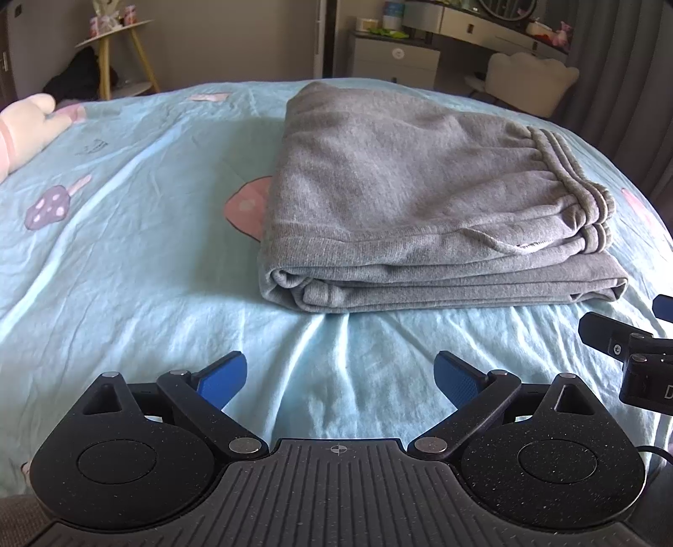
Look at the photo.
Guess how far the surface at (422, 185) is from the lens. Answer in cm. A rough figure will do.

22 cm

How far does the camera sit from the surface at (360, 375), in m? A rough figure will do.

0.18 m

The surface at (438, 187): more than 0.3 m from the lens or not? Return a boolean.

false

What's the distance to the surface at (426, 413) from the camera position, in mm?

165 mm

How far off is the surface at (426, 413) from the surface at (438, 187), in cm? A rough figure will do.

16 cm

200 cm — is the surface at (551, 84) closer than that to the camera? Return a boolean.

true

